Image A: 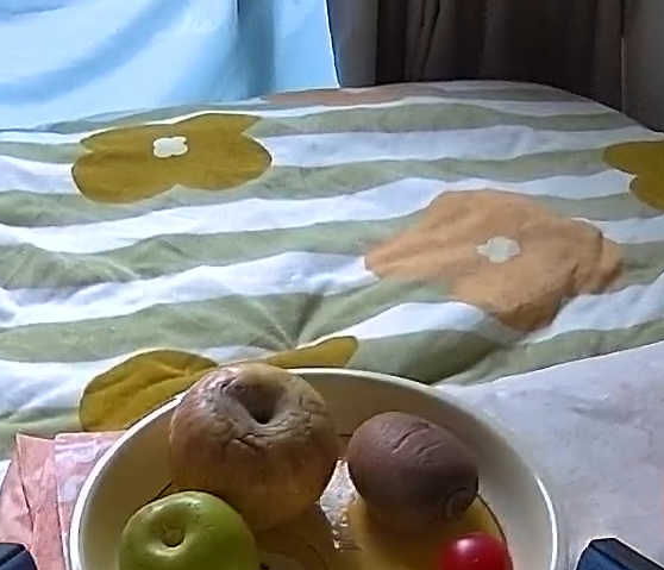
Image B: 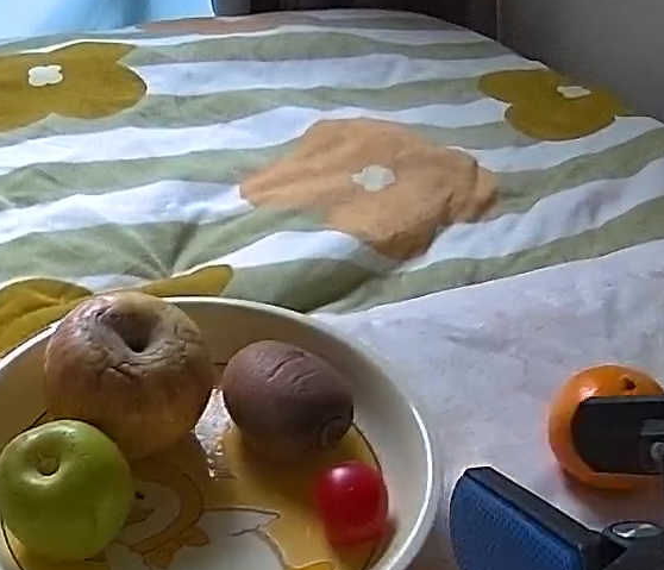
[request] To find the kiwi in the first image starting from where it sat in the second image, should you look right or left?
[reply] Right
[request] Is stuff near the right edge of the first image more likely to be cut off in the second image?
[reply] No
